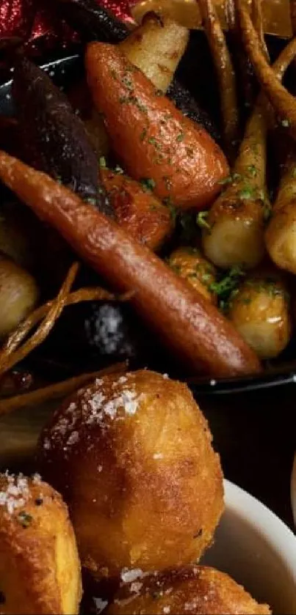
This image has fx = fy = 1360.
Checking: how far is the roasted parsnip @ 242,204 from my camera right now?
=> 18.8 in.
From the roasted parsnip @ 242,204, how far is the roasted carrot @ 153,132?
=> 1.7 in.
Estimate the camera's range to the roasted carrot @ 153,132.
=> 19.3 in.
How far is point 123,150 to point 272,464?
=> 5.0 in.
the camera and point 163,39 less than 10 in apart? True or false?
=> False.
